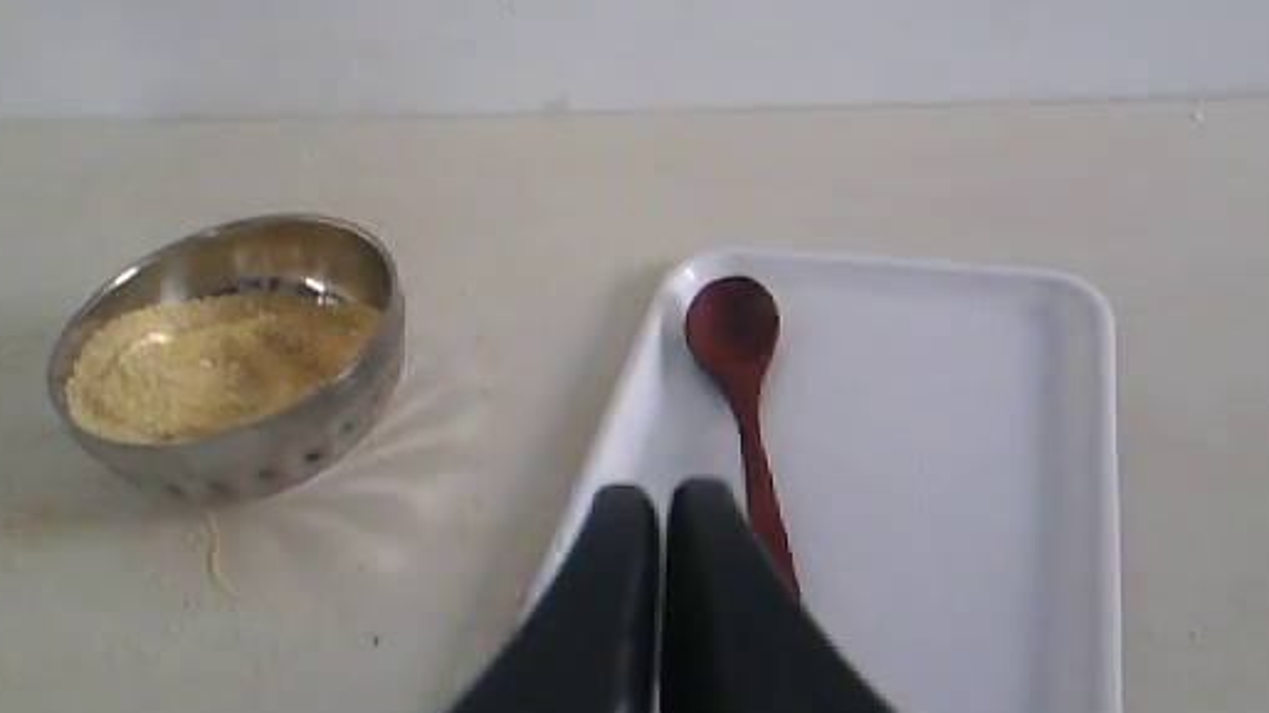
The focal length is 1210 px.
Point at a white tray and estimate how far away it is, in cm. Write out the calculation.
Pixel: (939, 395)
Opposite edges: (623, 373), (1117, 580)
Span in pixels = √((1117 - 623)² + (580 - 373)²) = 536 px
Actual span ≈ 20.9 cm
Distance from the camera = focal length × actual span / span in pixels = 1210 × 20.9 / 536 = 47.2 cm
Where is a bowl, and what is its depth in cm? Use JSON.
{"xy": [314, 257], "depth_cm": 54.0}
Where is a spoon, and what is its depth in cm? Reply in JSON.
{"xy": [732, 319], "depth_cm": 53.6}
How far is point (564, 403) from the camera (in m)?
0.528
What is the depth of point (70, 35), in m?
0.751
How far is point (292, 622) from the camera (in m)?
0.455
